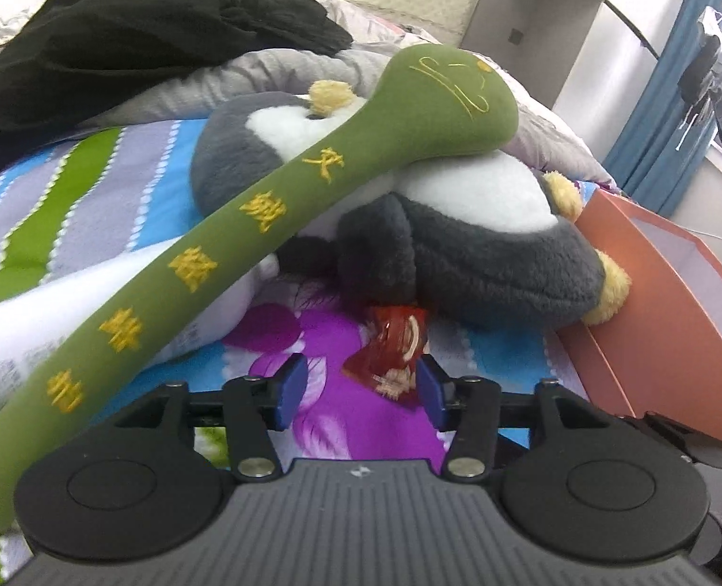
**Estimate the camera's range to the point at 458,442. No need to be exact.**
about 7 cm

**Estimate the camera's range to the point at 473,431. No need to be exact.**
about 7 cm

**Estimate the camera's range to the point at 654,206. No need to be exact.**
about 161 cm

**Estimate the camera's range to the point at 235,276. No need to be exact.**
about 14 cm

**Estimate the camera's range to the point at 565,322. No need to be exact.**
about 20 cm

**Estimate the camera's range to the point at 83,415. No need to be exact.**
about 10 cm

